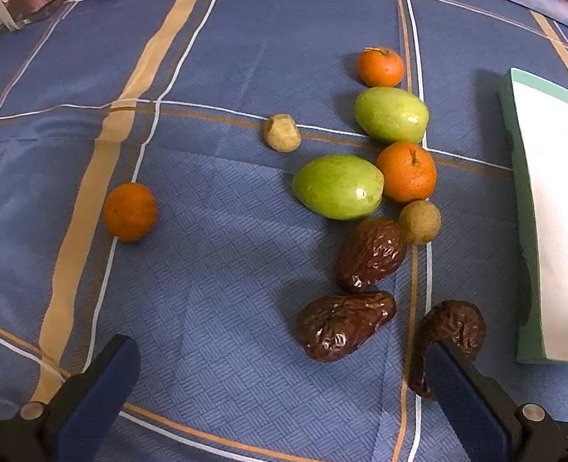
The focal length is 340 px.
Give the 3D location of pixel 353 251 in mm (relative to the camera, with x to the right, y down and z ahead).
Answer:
(37, 11, 178)

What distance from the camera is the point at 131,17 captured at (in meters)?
0.303

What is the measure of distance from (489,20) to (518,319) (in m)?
0.326

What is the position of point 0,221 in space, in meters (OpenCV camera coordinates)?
(-0.243, -0.009, 0.220)

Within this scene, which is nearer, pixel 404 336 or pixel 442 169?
pixel 404 336

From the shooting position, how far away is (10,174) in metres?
0.236

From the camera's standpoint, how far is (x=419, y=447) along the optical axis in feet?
0.512

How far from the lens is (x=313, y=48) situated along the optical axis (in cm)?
26.3

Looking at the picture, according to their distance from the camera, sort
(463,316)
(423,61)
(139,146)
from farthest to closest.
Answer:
1. (423,61)
2. (139,146)
3. (463,316)

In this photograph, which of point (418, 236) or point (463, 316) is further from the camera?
point (418, 236)

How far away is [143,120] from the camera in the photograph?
0.796ft

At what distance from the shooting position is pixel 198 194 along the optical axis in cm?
21.9

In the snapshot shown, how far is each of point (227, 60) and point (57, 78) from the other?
19.1 centimetres

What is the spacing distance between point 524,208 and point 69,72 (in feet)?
1.379

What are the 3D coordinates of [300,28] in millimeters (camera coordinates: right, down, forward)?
(15, -184, 273)

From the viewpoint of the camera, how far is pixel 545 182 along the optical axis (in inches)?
8.35

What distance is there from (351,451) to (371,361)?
5.4cm

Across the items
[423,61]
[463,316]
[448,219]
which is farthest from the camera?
[423,61]

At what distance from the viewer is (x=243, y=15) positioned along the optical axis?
0.285 meters

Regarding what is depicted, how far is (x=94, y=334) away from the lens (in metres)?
0.188

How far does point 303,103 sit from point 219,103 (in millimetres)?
64

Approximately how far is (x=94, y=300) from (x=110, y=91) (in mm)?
183
